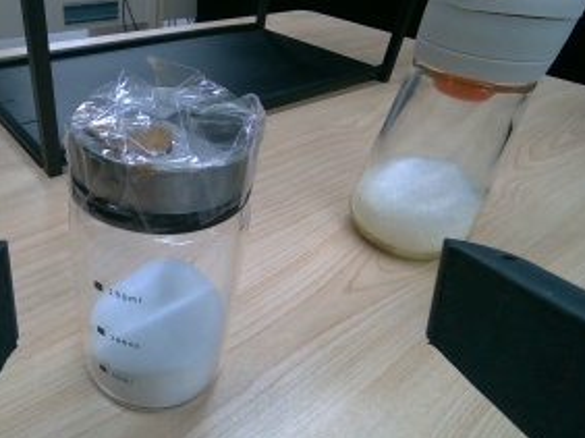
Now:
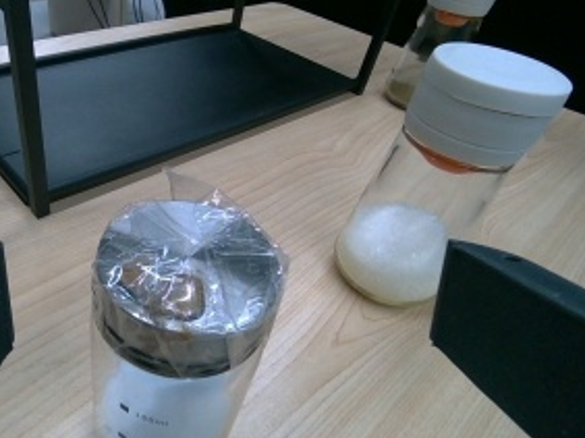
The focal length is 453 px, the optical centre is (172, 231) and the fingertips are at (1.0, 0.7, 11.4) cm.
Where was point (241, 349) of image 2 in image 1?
[213, 204]
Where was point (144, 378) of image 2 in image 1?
[118, 250]
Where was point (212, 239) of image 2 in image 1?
[189, 107]
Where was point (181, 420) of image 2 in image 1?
[157, 295]
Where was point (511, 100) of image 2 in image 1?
[521, 1]
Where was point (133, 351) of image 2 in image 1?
[99, 202]
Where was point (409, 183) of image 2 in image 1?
[426, 125]
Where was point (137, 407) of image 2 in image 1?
[111, 283]
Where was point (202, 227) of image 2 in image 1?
[180, 100]
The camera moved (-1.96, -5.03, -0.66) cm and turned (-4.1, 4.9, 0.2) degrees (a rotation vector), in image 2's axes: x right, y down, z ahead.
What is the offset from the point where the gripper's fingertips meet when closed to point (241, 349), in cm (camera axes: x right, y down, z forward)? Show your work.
In image 1: (213, 204)
Lens distortion: small
Corrected for the turn = (213, 204) rotated by (4.1, -4.9, -0.2) degrees = (174, 171)
Parallax in y = 171 − 349 = -178 px
Pixels from centre = 171 − 231 = -60 px
Depth = (focal length × move down − pixels from centre × move ahead) / parallax = (453 × (-5.03) − (-60) × (-0.66)) / (-178) = (-2278.59 − 39.6) / (-178) = -2318.19 / (-178) = 13.0 cm
Right of the camera = (x − centre x) × depth / focal length = (241 − 172) × 13.0 / 453 = 2.0 cm
Down from the camera = (y − centre y) × depth / focal length = (349 − 231) × 13.0 / 453 = 3.4 cm
From the fingertips = (right, down, depth) − fingertips = (2.0, 3.4, 13.0) − (1.0, 0.7, 11.4) = (1.0, 2.7, 1.6) cm
Would the fingertips close on that exact spot? no
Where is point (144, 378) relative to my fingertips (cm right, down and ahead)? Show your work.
In image 1: (118, 250)
Lens distortion: small
Corrected for the turn = (118, 250) rotated by (4.1, -4.9, -0.2) degrees = (78, 218)
Parallax in y = 218 − 378 = -160 px
Pixels from centre = 218 − 231 = -13 px
Depth = (focal length × move down − pixels from centre × move ahead) / parallax = (453 × (-5.03) − (-13) × (-0.66)) / (-160) = (-2278.59 − 8.58) / (-160) = -2287.17 / (-160) = 14.3 cm
Right of the camera = (x − centre x) × depth / focal length = (144 − 172) × 14.3 / 453 = -0.9 cm
Down from the camera = (y − centre y) × depth / focal length = (378 − 231) × 14.3 / 453 = 4.6 cm
From the fingertips = (right, down, depth) − fingertips = (-0.9, 4.6, 14.3) − (1.0, 0.7, 11.4) = (-1.9, 3.9, 2.9) cm
Would the fingertips close on that exact spot? no
